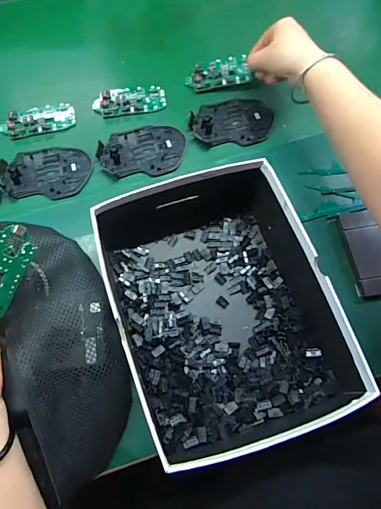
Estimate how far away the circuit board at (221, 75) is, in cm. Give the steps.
Edges: (185, 84), (252, 72)
Real size ≈ 9.6 cm
Size in the image = √((252 − 185)² + (84 − 72)²) = 68 px
Focal length ≈ 380 px
Distance from the camera = focal length × real size ÷ size in the image = 380 × 9.6 ÷ 68 = 53.6 cm
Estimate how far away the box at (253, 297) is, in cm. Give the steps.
Edges: (186, 175), (277, 445)
Real size ≈ 28.7 cm
Size in the image = √((277 − 186)² + (445 − 175)²) = 285 px
Distance from the camera = focal length × real size ÷ size in the image = 380 × 28.7 ÷ 285 = 38.3 cm
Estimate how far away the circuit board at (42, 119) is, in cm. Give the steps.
Edges: (0, 128), (75, 114)
Real size ≈ 10.6 cm
Size in the image = √((75 − 0)² + (128 − 114)²) = 76 px
Distance from the camera = focal length × real size ÷ size in the image = 380 × 10.6 ÷ 76 = 53.0 cm
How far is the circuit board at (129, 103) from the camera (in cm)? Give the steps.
Edges: (91, 106), (166, 97)
Real size ≈ 10.4 cm
Size in the image = √((166 − 91)² + (106 − 97)²) = 76 px
Distance from the camera = focal length × real size ÷ size in the image = 380 × 10.4 ÷ 76 = 52.0 cm
